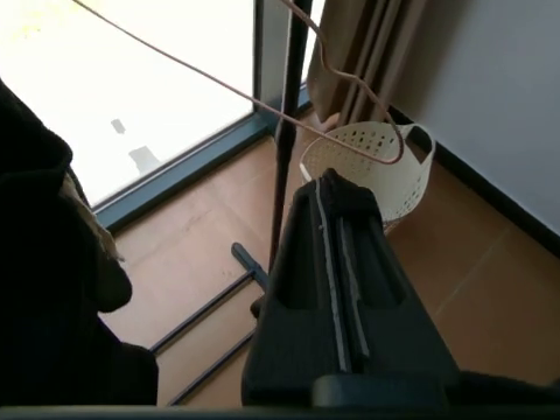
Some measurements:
From the lens, the point at (418, 259) is about 1.4 meters away.
In this image, the depth of the point at (237, 307) is roughly 1.2 meters.
Of the point at (489, 314) and the point at (492, 177), the one nearer the lens is the point at (489, 314).
From the lens, the point at (156, 328) is about 1.2 meters away.
